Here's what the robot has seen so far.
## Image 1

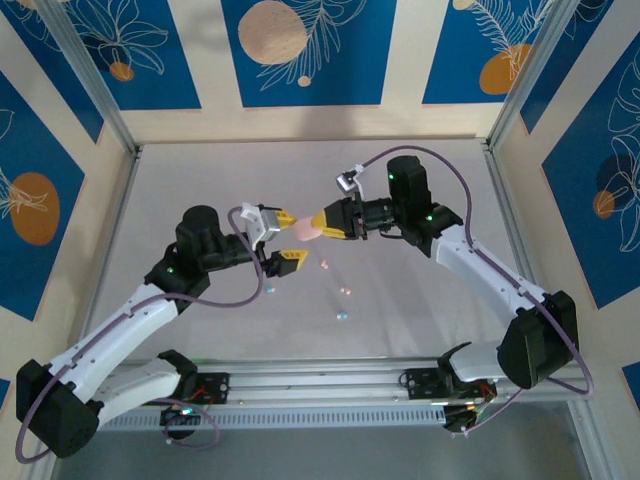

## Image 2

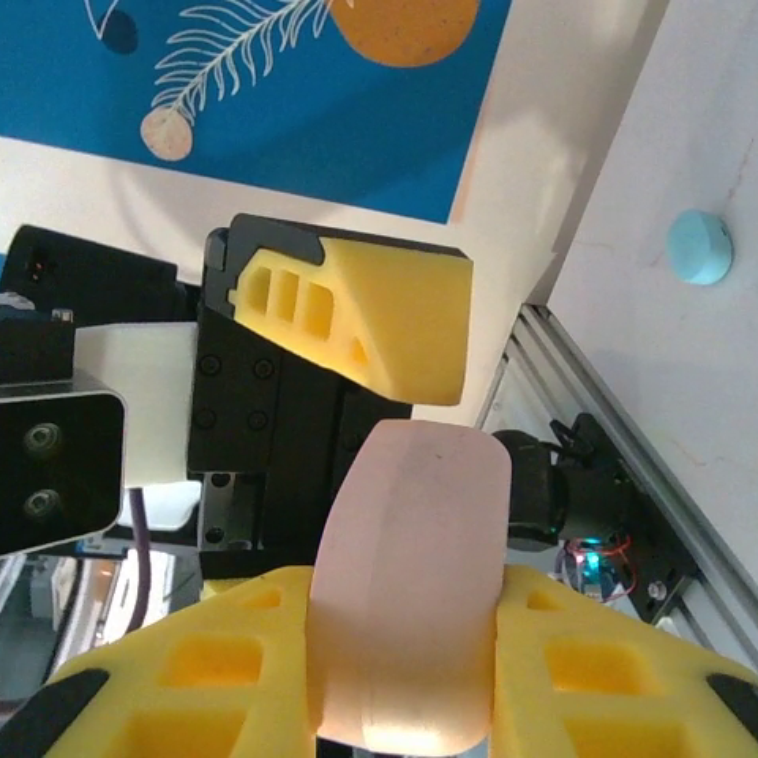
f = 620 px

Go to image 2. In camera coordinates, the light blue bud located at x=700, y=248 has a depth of 44cm.
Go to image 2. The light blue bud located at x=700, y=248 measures 5cm across.
